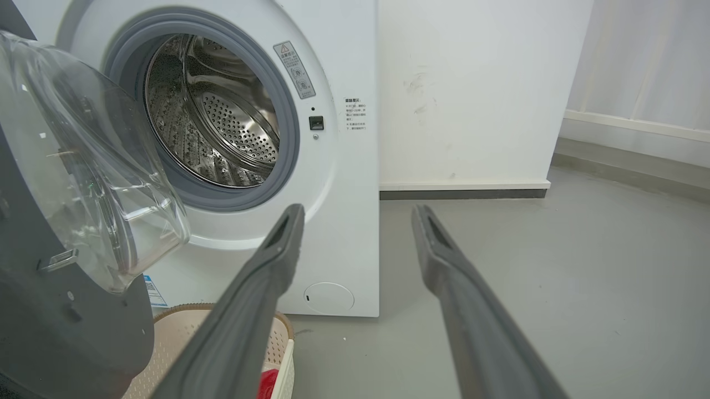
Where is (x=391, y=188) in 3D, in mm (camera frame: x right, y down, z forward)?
(167, -40, 1146)

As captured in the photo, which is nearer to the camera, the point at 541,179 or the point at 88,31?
the point at 88,31

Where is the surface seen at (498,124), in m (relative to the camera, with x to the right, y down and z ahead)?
(0.536, -0.267, 0.990)

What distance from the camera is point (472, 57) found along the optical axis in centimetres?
89.2

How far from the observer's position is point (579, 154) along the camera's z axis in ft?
4.275

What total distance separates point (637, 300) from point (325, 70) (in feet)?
3.059

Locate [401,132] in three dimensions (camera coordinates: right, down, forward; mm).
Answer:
(188, -247, 1033)

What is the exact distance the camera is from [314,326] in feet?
2.238

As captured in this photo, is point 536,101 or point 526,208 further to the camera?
point 526,208

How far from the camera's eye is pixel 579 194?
111.9cm

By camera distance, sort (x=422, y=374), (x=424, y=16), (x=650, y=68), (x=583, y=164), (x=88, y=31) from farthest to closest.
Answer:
(x=583, y=164), (x=650, y=68), (x=424, y=16), (x=422, y=374), (x=88, y=31)

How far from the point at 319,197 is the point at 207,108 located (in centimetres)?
57.4

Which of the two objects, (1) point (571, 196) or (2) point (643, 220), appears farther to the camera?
(1) point (571, 196)

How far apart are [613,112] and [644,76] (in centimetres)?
17.2

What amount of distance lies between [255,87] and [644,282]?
4.002 feet

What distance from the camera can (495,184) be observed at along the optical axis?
3.555ft

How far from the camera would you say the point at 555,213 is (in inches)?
40.23

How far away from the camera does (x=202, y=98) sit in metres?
0.826

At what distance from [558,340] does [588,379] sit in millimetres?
89

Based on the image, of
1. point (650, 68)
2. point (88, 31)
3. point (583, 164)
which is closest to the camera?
point (88, 31)

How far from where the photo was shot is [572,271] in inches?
30.32

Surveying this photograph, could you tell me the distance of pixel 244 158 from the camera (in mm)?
905

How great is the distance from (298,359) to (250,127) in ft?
2.180
